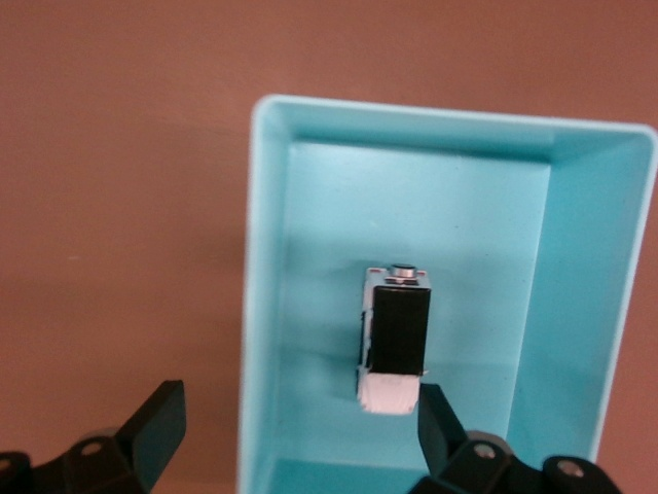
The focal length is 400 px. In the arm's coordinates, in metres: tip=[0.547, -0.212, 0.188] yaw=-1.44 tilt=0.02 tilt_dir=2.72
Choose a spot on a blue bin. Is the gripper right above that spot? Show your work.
Blue bin: at (265, 257)
Going straight down, the gripper lands at: (319, 288)
Error right in the picture ≈ -0.034 m
Error up in the picture ≈ 0.039 m
Picture right, in the arm's axes = (cos(yaw), sin(yaw)) = (cos(-1.44), sin(-1.44)) = (0.130, -0.991)
Picture up, in the arm's axes = (-sin(yaw), cos(yaw)) = (0.991, 0.130)
Move = error right · picture right + error up · picture up = -0.034 · (0.130, -0.991) + 0.039 · (0.991, 0.130) = (0.034, 0.039) m
Goal = tip + move = (0.547, -0.212) + (0.034, 0.039) = (0.581, -0.173) m
Length of the move = √(0.034² + 0.039²) = 0.052 m
Lined up (within 0.02 m)? 0.052 ≥ 0.02, so no
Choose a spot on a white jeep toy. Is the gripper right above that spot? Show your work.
White jeep toy: at (395, 351)
Going straight down, the gripper lands at: (319, 288)
Error right in the picture ≈ 0.059 m
Error up in the picture ≈ -0.037 m
Picture right, in the arm's axes = (cos(yaw), sin(yaw)) = (cos(-1.44), sin(-1.44)) = (0.130, -0.991)
Picture up, in the arm's axes = (-sin(yaw), cos(yaw)) = (0.991, 0.130)
Move = error right · picture right + error up · picture up = 0.059 · (0.130, -0.991) + (-0.037) · (0.991, 0.130) = (-0.029, -0.063) m
Goal = tip + move = (0.547, -0.212) + (-0.029, -0.063) = (0.518, -0.275) m
Length of the move = √((-0.029)² + (-0.063)²) = 0.069 m
Lined up (within 0.02 m)? 0.069 ≥ 0.02, so no
